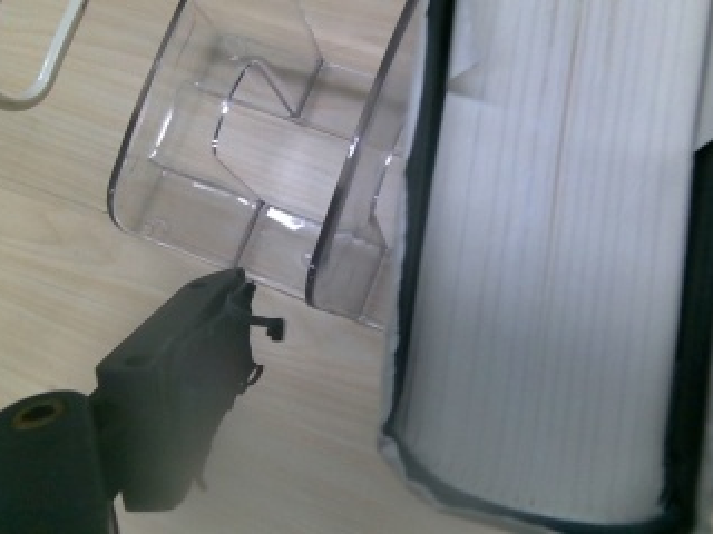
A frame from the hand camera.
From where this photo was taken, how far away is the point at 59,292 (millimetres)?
318 mm
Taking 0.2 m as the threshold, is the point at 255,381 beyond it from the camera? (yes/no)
yes
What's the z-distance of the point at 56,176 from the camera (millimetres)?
329 mm
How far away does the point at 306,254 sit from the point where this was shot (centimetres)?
29.1 cm
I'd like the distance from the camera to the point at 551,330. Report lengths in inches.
3.0 in
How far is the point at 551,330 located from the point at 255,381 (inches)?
9.2 in
